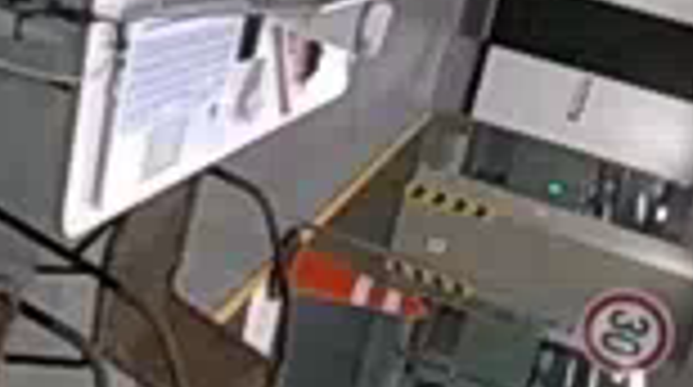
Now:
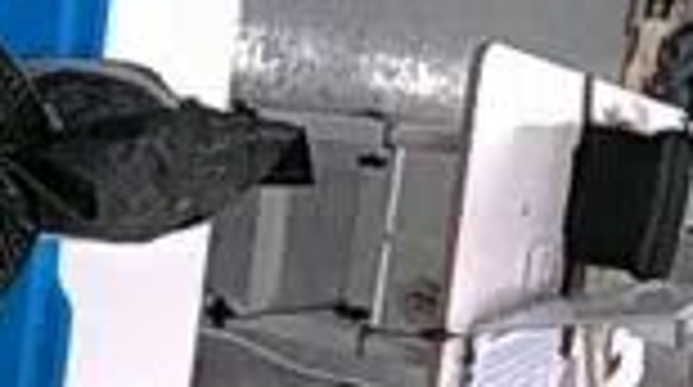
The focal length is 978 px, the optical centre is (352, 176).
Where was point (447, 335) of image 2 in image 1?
[93, 17]
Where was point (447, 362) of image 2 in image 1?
[95, 45]
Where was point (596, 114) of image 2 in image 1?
out of view
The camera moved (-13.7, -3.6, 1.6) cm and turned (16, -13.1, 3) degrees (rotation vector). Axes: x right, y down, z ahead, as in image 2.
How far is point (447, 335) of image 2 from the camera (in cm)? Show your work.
Match in image 1: (93, 17)
Lens distortion: small
With the camera's turn undone = (93, 17) rotated by (-16, 13.1, -3) degrees = (324, 301)
Shift in x = 324 - 447 = -123 px
Pixels from centre = 324 - 352 = -28 px
Depth = (focal length * move right - pixels from centre * move ahead) / shift = (978 * (-13.7) - (-28) * 1.6) / (-123) = (-13398.6 - (-44.8)) / (-123) = -13353.8 / (-123) = 108.6 cm
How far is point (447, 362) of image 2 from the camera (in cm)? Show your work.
Match in image 1: (95, 45)
Lens distortion: small
With the camera's turn undone = (95, 45) rotated by (-16, 13.1, -3) degrees = (326, 328)
Shift in x = 326 - 447 = -121 px
Pixels from centre = 326 - 352 = -26 px
Depth = (focal length * move right - pixels from centre * move ahead) / shift = (978 * (-13.7) - (-26) * 1.6) / (-121) = (-13398.6 - (-41.6)) / (-121) = -13357 / (-121) = 110.4 cm
